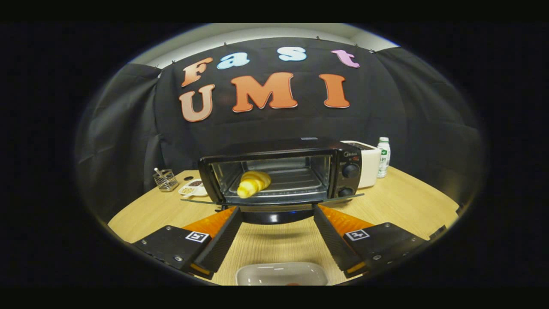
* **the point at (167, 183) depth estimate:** 0.458 metres
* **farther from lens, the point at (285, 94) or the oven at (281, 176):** The point at (285, 94)
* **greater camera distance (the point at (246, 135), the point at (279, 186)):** The point at (246, 135)
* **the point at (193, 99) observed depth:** 0.708 metres
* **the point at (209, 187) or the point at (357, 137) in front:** The point at (209, 187)
